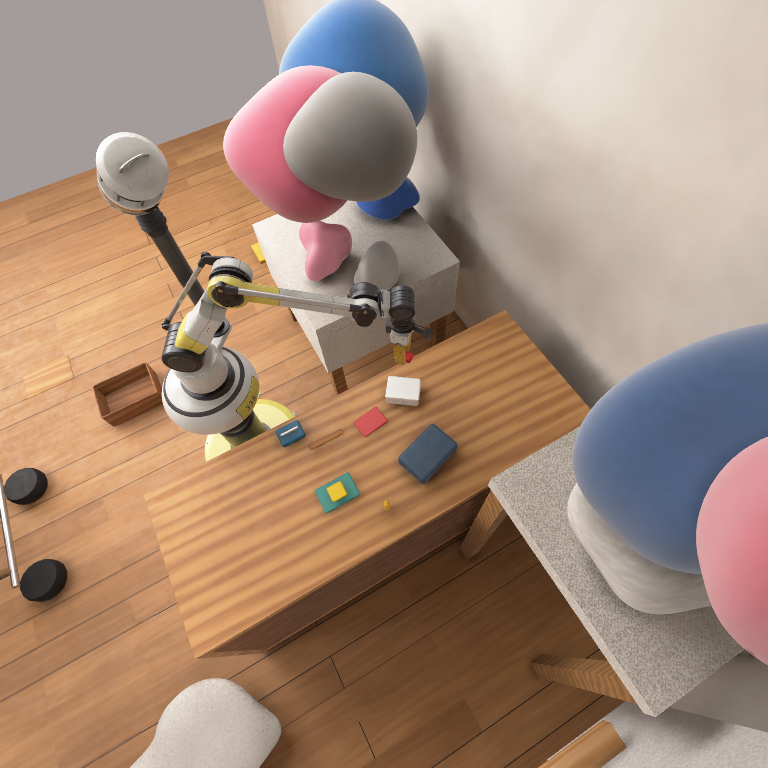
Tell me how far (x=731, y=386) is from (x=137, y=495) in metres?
2.456

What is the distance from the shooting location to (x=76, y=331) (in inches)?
113.05

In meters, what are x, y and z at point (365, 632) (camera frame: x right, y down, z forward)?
(-0.079, 1.060, 2.041)

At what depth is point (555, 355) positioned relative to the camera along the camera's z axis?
2065 mm

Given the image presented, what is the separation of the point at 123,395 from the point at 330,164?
193.6cm

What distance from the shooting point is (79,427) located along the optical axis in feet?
8.418

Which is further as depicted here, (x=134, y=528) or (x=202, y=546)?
(x=134, y=528)

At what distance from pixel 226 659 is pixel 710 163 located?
7.790 feet

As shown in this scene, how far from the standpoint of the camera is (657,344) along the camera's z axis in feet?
4.955

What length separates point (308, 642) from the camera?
2.033 metres

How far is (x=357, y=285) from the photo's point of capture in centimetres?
126.3

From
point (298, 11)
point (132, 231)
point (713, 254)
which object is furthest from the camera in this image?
point (132, 231)

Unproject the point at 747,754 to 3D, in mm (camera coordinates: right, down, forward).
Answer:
(692, 706, 911)

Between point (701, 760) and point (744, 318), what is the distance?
3.276ft

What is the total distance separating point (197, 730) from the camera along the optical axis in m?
1.809

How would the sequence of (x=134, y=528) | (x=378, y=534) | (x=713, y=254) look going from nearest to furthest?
1. (x=713, y=254)
2. (x=378, y=534)
3. (x=134, y=528)

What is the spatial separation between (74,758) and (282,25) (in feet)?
13.491

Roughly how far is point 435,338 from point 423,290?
50.3 centimetres

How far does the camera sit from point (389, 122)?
1307 mm

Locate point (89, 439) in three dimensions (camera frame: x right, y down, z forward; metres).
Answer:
(-1.557, 0.293, 2.530)

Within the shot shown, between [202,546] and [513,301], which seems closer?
[202,546]

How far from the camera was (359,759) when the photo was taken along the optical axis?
6.026ft

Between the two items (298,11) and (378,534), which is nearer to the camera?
(378,534)
